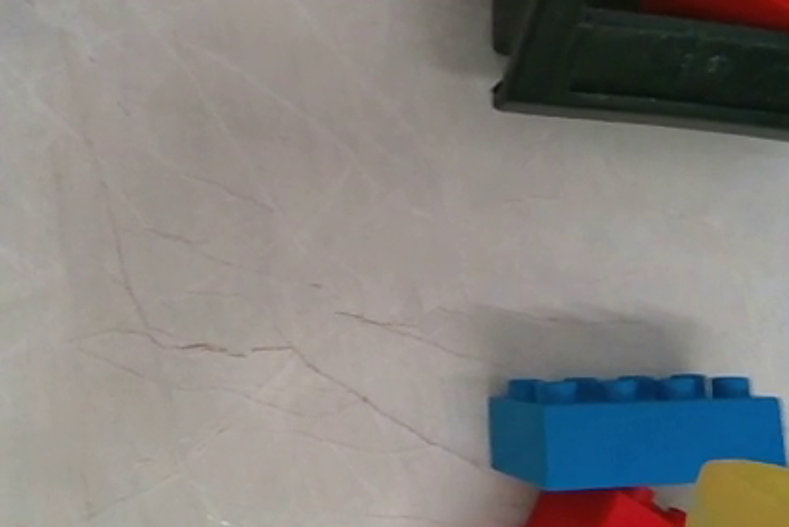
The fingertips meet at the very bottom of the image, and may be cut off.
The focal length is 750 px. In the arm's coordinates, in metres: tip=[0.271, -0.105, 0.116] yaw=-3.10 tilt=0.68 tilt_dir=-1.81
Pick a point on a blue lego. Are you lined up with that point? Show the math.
Blue lego: at (634, 430)
Spot straight below the gripper: (226, 439)
Error right in the picture ≈ 0.092 m
Error up in the picture ≈ 0.002 m
Picture right, in the arm's axes = (cos(yaw), sin(yaw)) = (cos(-3.10), sin(-3.10)) = (-0.999, -0.042)
Picture up, in the arm's axes = (-sin(yaw), cos(yaw)) = (0.042, -0.999)
Move = error right · picture right + error up · picture up = 0.092 · (-0.999, -0.042) + 0.002 · (0.042, -0.999) = (-0.092, -0.006) m
Target = tip + move = (0.271, -0.105) + (-0.092, -0.006) = (0.179, -0.111) m
Distance to move = √((-0.092)² + (-0.006)²) = 0.092 m
Lined up (within 0.02 m)? 0.092 ≥ 0.02, so no
